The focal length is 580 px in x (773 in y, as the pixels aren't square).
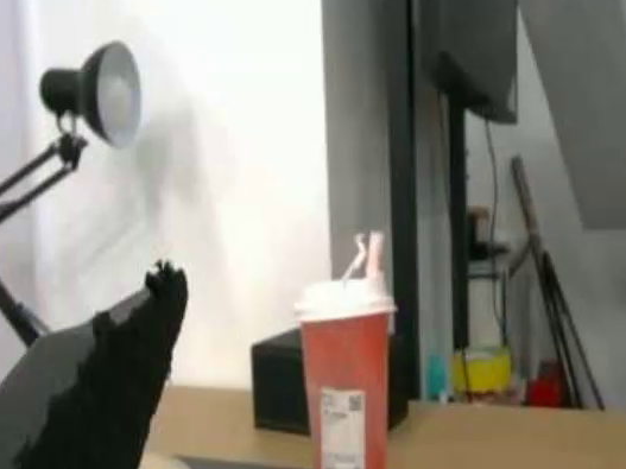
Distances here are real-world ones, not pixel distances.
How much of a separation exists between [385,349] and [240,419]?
1.548 feet

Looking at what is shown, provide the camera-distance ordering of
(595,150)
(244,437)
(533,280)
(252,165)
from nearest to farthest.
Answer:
(244,437) < (252,165) < (595,150) < (533,280)

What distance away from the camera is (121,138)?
0.974 metres

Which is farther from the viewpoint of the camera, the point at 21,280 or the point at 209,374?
the point at 21,280

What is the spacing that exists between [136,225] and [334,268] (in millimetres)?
413

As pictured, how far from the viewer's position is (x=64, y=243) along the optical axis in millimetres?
1247

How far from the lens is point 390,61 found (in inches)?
41.31

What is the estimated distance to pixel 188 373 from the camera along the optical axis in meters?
1.119

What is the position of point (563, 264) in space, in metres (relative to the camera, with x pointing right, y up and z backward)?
(1.300, -0.112, -2.869)

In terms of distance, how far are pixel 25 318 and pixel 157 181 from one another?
286 millimetres

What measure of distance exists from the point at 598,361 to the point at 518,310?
46.8 centimetres

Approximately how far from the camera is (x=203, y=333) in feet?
3.612

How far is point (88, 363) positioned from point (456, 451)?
0.684 metres

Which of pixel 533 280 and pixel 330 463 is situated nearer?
pixel 330 463

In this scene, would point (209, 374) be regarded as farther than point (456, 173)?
No

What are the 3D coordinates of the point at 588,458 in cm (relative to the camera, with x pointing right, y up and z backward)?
(33.2, -20.3, -65.1)

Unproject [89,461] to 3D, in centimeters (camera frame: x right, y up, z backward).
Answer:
(-3.3, -2.5, -8.8)

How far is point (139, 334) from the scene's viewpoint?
0.338 feet

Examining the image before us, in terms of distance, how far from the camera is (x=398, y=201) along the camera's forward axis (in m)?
1.064

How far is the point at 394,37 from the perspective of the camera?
1.045 meters

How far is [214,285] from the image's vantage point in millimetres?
1087

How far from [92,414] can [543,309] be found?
3052 millimetres

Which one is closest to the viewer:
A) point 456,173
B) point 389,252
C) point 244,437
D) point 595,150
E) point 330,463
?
point 330,463
